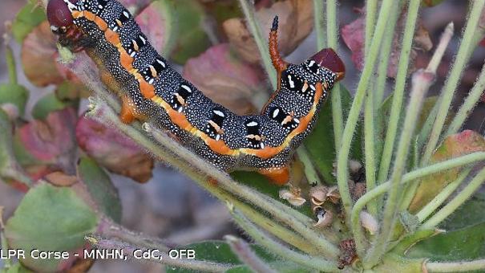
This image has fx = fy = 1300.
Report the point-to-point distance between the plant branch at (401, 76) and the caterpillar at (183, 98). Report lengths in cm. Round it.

The direct distance between the plant branch at (401, 76) and the caterpillar at (183, 98) works out to 4 cm.

